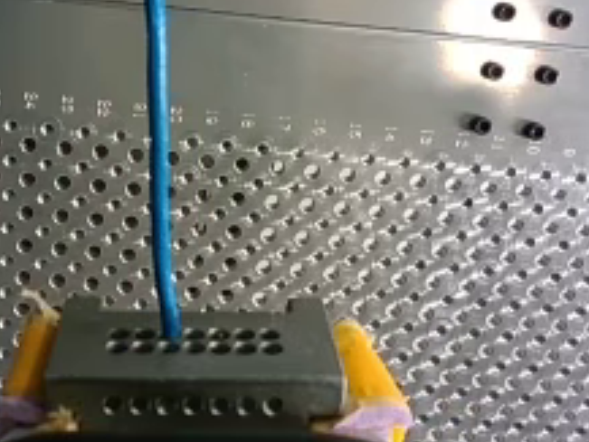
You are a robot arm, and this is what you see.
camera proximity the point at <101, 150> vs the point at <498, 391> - The point at <101, 150>
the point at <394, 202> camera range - 0.477 meters
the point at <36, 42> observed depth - 0.422 meters
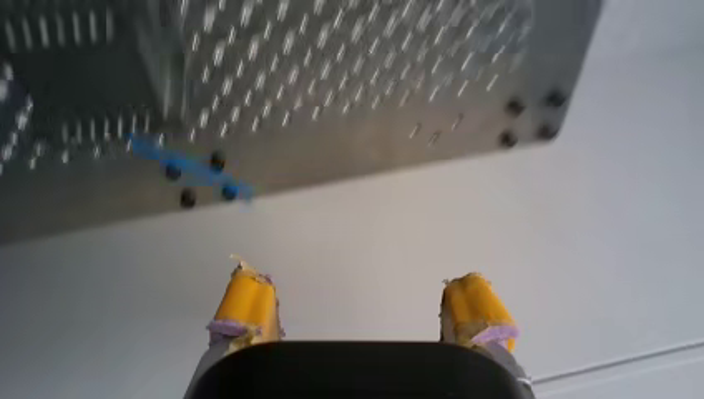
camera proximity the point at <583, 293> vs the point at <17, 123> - The point at <17, 123>
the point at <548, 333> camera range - 0.744 meters
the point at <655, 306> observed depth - 0.754 meters
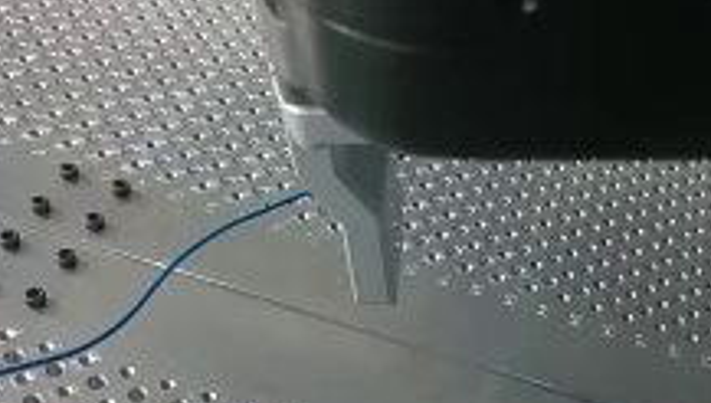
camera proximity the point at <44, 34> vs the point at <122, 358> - The point at <122, 358>
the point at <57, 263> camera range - 0.537 meters
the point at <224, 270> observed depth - 0.550 meters
